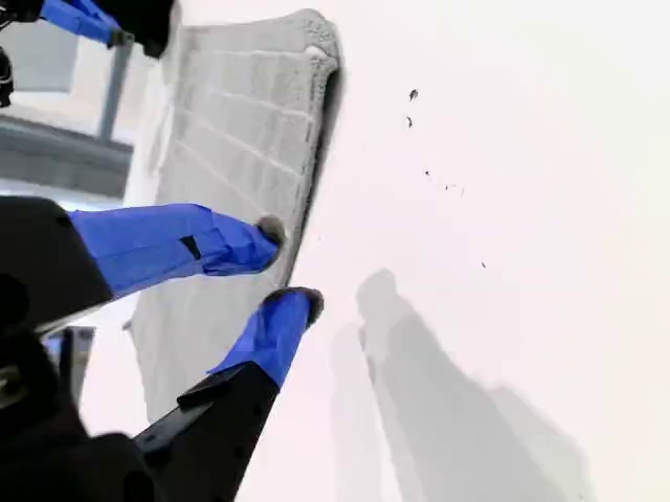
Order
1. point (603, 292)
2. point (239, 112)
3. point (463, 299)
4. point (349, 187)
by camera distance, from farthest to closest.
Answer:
point (239, 112), point (349, 187), point (463, 299), point (603, 292)

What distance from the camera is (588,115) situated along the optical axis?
0.101m

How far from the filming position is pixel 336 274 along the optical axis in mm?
178

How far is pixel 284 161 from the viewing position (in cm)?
22.6

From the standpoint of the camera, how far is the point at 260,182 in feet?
0.827

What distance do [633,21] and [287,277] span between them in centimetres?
15.5

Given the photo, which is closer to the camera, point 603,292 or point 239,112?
point 603,292

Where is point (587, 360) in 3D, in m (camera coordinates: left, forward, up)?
(-0.049, 0.094, -0.022)

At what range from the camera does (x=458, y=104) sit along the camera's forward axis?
136mm

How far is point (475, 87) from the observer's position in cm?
13.0

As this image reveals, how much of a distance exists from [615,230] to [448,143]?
0.184 ft

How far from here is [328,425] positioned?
0.552 feet

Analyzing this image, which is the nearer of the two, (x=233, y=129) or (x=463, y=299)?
(x=463, y=299)

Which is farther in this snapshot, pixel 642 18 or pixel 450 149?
pixel 450 149

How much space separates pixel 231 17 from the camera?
1.211 feet

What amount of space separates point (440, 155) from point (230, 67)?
0.829 ft

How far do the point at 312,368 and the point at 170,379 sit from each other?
21.6 cm

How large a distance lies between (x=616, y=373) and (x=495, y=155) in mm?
58

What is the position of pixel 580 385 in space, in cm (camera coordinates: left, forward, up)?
(-4.8, 9.5, -2.7)

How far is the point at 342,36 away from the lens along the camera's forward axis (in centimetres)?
20.1

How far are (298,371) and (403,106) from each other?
0.110 meters

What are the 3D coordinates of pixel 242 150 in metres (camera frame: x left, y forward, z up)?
(0.058, 0.285, 0.060)

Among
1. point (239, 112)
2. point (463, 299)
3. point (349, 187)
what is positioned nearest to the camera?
point (463, 299)
